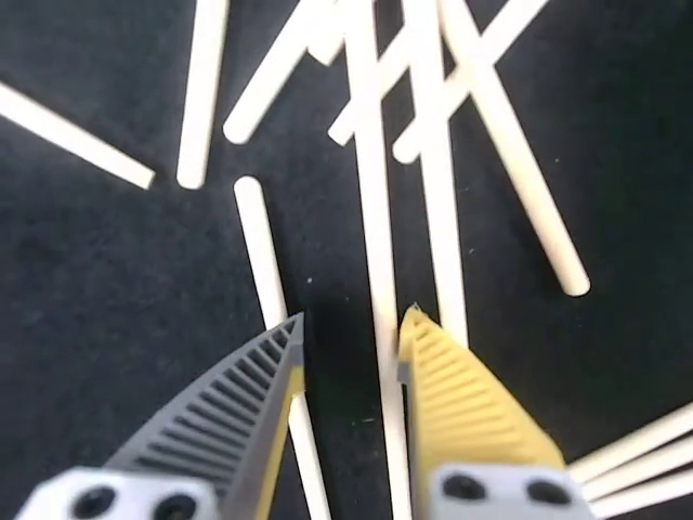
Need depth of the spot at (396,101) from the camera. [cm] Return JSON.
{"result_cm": 10.6}
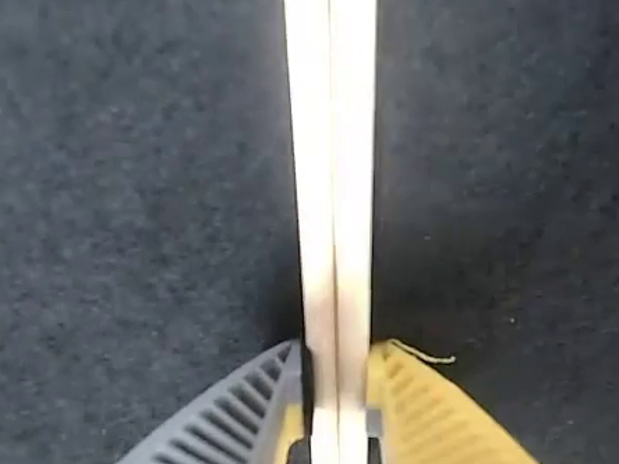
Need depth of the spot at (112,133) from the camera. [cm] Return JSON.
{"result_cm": 11.2}
